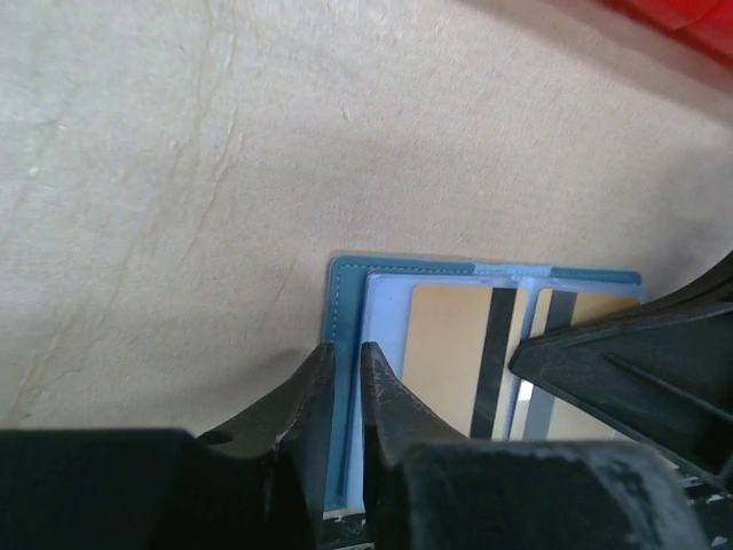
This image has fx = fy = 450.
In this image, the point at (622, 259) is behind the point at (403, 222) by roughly 5 centimetres.
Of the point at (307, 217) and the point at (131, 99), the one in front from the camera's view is the point at (131, 99).
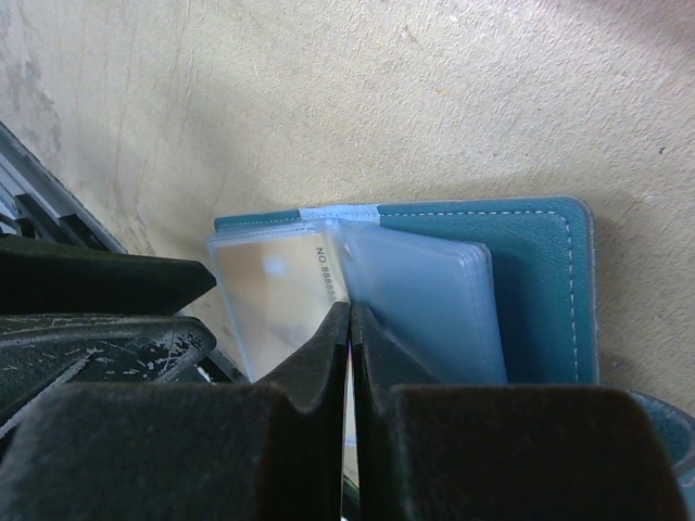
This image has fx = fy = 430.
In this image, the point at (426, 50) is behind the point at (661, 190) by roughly 2 centimetres.
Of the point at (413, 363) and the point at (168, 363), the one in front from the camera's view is the point at (413, 363).
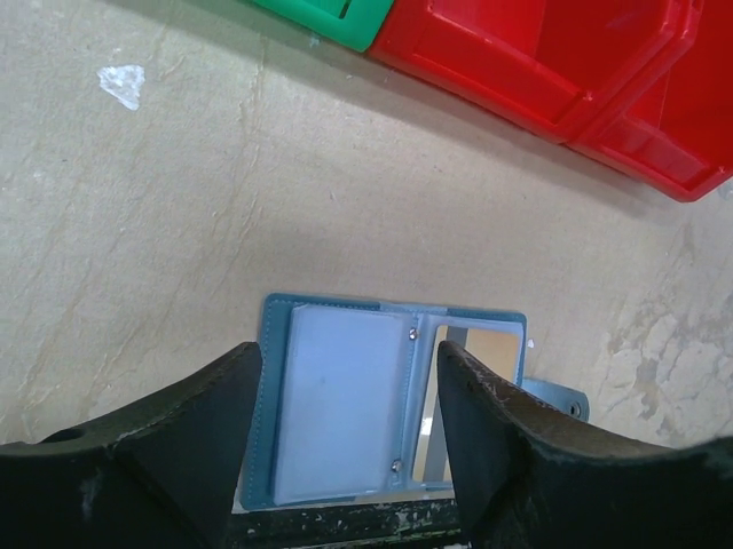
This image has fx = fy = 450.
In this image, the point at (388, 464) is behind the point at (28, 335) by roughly 7 centimetres.
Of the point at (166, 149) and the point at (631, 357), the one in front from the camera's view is the point at (166, 149).
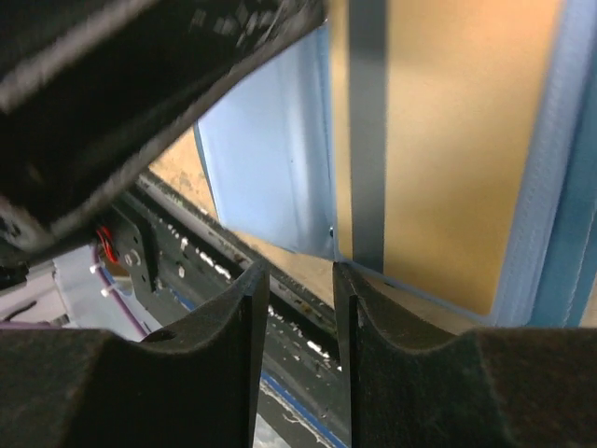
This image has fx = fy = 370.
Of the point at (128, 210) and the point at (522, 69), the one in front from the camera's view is the point at (522, 69).
